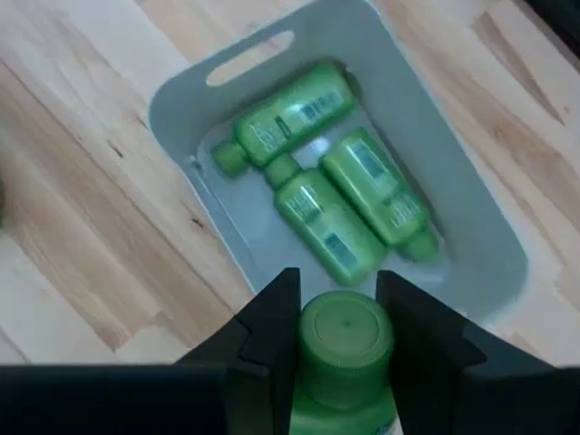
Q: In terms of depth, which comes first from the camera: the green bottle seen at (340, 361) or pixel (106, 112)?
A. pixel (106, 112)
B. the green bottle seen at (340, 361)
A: B. the green bottle seen at (340, 361)
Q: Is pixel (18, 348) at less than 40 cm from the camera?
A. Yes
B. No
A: A. Yes
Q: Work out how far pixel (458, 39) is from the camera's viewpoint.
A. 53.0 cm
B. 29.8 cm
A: B. 29.8 cm
